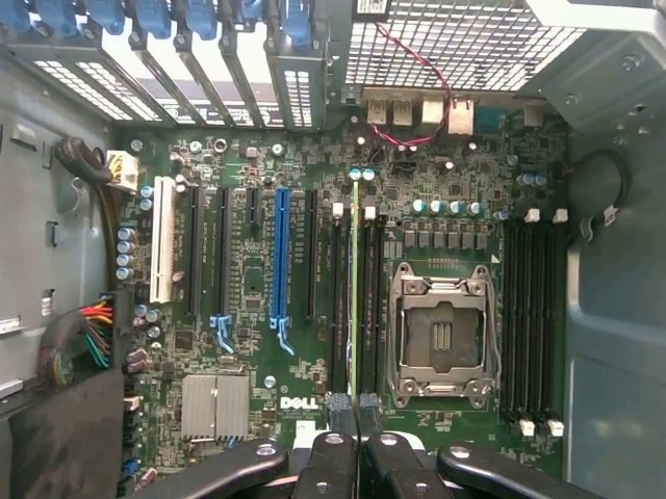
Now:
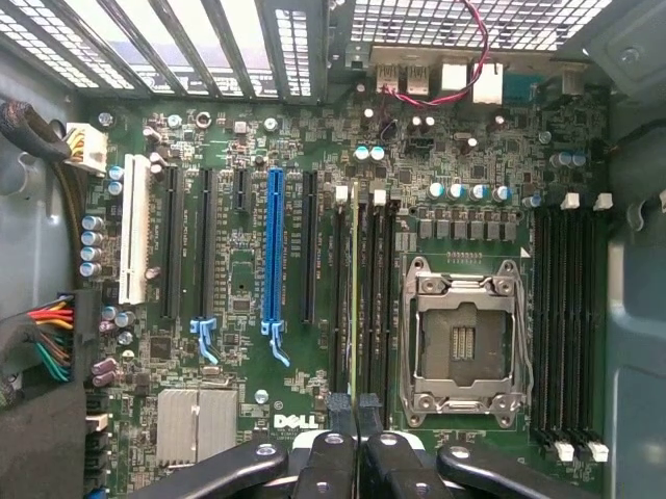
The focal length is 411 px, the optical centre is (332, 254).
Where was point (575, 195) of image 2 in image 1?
[536, 211]
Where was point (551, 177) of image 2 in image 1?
[517, 194]
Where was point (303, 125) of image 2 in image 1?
[305, 150]
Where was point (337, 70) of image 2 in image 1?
[334, 104]
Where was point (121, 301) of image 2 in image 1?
[151, 300]
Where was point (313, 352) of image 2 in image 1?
[314, 344]
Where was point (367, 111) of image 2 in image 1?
[360, 139]
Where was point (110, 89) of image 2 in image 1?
[142, 121]
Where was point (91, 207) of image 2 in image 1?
[124, 220]
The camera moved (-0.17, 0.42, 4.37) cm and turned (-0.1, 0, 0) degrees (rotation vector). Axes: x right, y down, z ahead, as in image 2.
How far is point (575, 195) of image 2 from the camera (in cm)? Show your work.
Match in image 1: (536, 211)
Lens distortion: small
With the camera's turn undone = (536, 211) rotated by (0.1, 0, 0) degrees = (536, 210)
Disparity in x = 536 - 575 = -39 px
Pixels from centre = 536 - 332 = 204 px
Depth = (focal length * move right - pixels from centre * move ahead) / disparity = (411 * (-0.17) - 204 * 4.37) / (-39) = (-69.87 - 891.48) / (-39) = -961.35 / (-39) = 24.7 cm
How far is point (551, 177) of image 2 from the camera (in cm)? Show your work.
Match in image 1: (517, 194)
Lens distortion: small
With the camera's turn undone = (517, 194) rotated by (0.1, 0, 0) degrees = (517, 193)
Disparity in x = 517 - 551 = -34 px
Pixels from centre = 517 - 332 = 185 px
Depth = (focal length * move right - pixels from centre * move ahead) / disparity = (411 * (-0.17) - 185 * 4.37) / (-34) = (-69.87 - 808.45) / (-34) = -878.32 / (-34) = 25.8 cm
